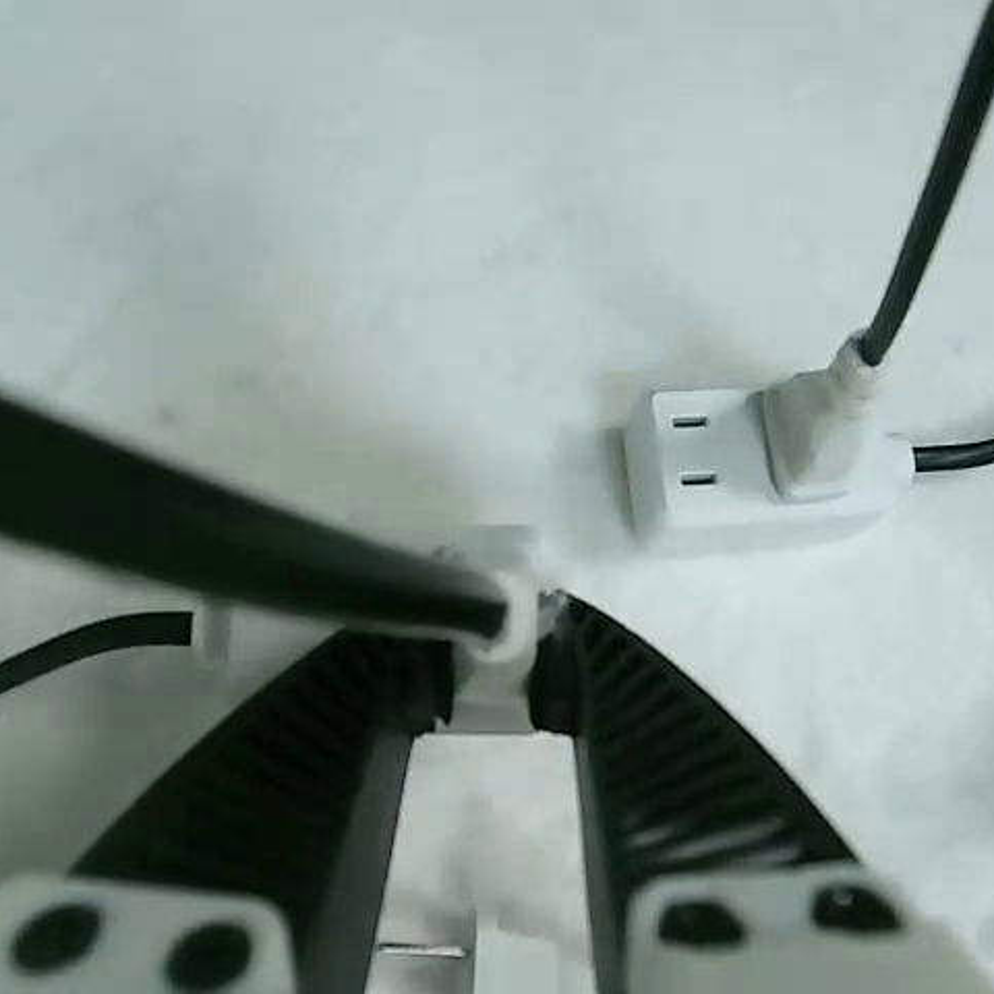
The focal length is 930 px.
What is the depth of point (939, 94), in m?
0.24
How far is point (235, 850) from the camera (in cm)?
8.2
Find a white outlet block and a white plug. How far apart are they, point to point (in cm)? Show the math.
White outlet block: pixel (703, 487), depth ≈ 17.7 cm
White plug: pixel (785, 464), depth ≈ 17.5 cm
Gap in the image plane ≈ 1.6 cm
Depth gap = 17.7 - 17.5 = 0.2 cm
Straight-line distance = √(gap in the image plane² + depth gap²) = √(1.6² + 0.2²) = 1.6 cm
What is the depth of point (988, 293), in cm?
22.1
